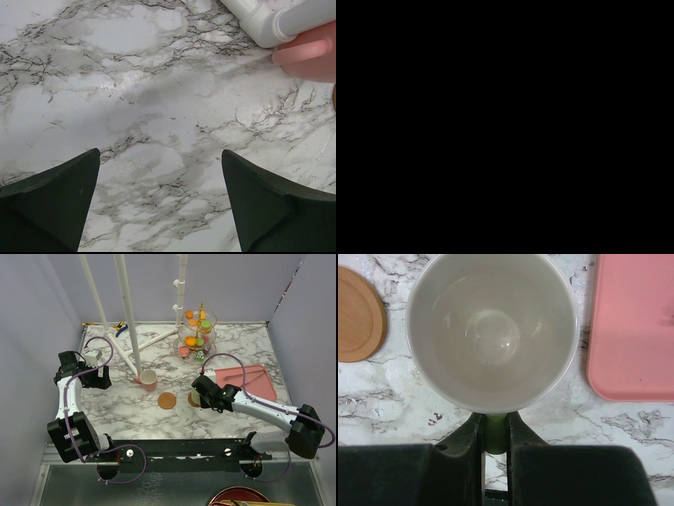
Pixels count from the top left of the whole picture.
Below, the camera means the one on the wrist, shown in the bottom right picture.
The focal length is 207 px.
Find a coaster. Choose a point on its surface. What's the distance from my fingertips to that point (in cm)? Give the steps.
Where the fingertips would meet: at (499, 408), depth ≈ 14.9 cm
Coaster: at (356, 314), depth ≈ 19.5 cm
Ahead = object depth − fingertip depth = 19.5 − 14.9 = 4.6 cm
Right of the fingertips ≈ -13.9 cm
Down from the fingertips ≈ -8.4 cm
Distance = √(ahead² + right² + down²) = √(4.6² + (-13.9)² + (-8.4)²) = 16.9 cm
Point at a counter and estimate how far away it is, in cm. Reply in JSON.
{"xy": [380, 401], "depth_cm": 22.8}
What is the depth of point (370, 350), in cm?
20.5
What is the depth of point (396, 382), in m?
0.22
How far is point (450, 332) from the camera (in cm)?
11.9
